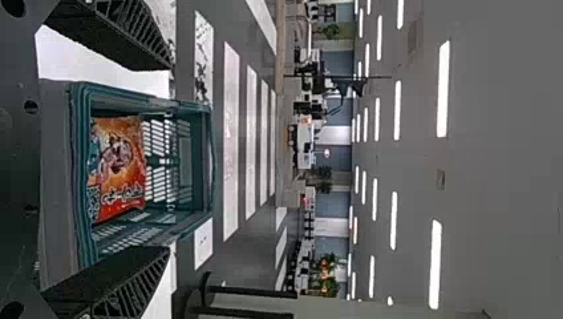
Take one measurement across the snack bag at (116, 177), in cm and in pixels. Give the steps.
True size ≈ 15.3 cm
Endpoints: (116, 117), (116, 214)
Size in the image = 214 − 117 = 97 px
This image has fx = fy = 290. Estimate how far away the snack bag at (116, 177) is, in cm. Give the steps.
Depth = focal length × true size / size in the image = 290 × 15.3 / 97 = 45.7 cm
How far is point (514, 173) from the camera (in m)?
2.42
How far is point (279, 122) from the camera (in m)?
6.82
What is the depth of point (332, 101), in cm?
1377.3
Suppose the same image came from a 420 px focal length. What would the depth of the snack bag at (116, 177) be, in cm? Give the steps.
Depth = focal length × true size / size in the image = 420 × 15.3 / 97 = 66.2 cm
